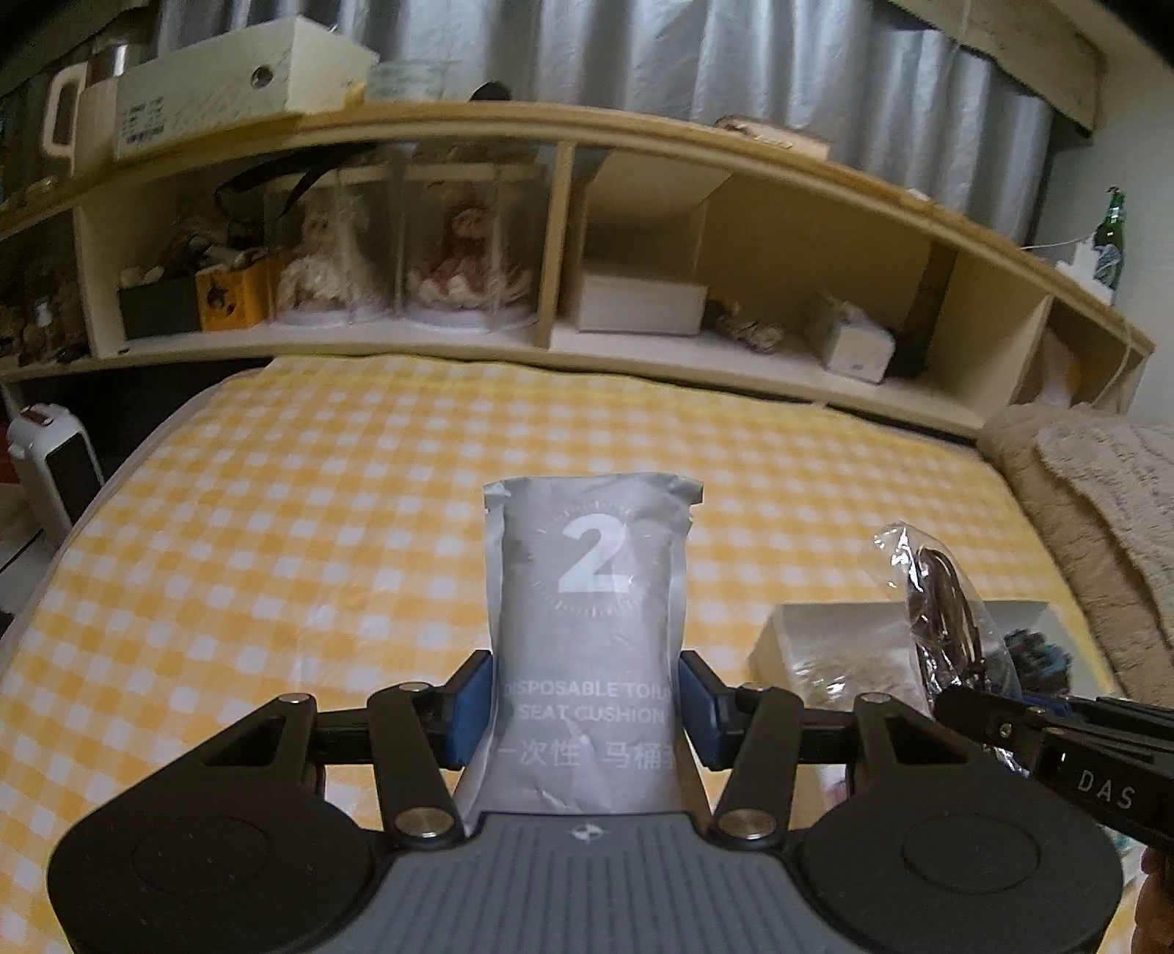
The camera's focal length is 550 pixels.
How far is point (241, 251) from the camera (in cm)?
58.8
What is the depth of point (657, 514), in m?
0.17
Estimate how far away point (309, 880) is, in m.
0.05
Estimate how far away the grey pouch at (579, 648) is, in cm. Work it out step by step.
Physical size ≈ 5.1 cm
Endpoints: (491, 643), (678, 655)
Apparent size = sqrt((678 - 491)^2 + (655 - 643)^2) = 187 px
Distance from the camera = focal length * physical size / apparent size = 550 * 5.1 / 187 = 15.0 cm
